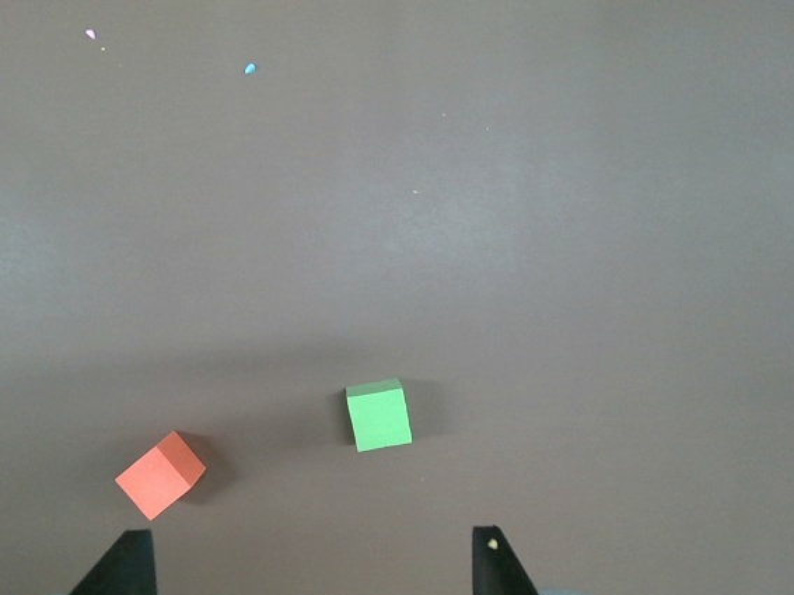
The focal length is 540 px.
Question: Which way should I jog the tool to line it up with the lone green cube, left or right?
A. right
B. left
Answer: A.

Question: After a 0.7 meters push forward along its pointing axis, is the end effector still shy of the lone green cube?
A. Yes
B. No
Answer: B.

